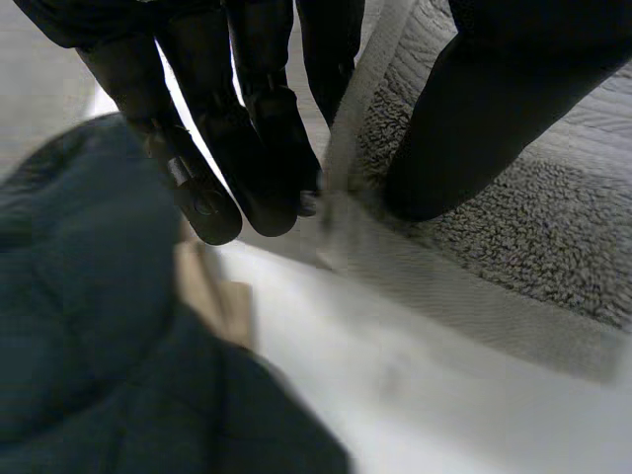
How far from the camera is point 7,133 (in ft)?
1.725

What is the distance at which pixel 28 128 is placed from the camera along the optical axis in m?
0.542

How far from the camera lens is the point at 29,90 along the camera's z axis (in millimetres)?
535

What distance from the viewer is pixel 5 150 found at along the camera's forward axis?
527 millimetres

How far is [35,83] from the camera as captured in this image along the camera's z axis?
53.8 cm
